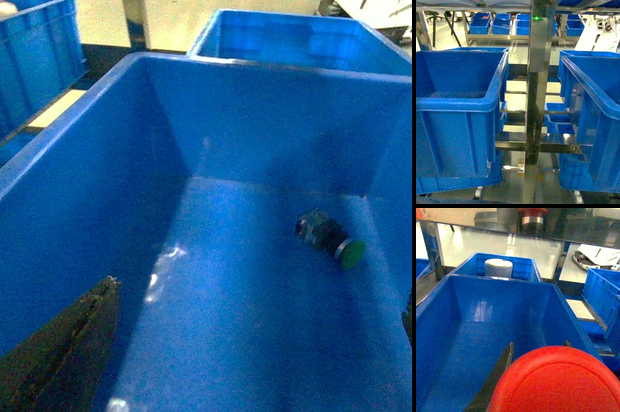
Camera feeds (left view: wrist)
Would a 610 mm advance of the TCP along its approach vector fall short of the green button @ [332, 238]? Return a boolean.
False

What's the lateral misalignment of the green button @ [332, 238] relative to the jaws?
Right by 10.4 cm

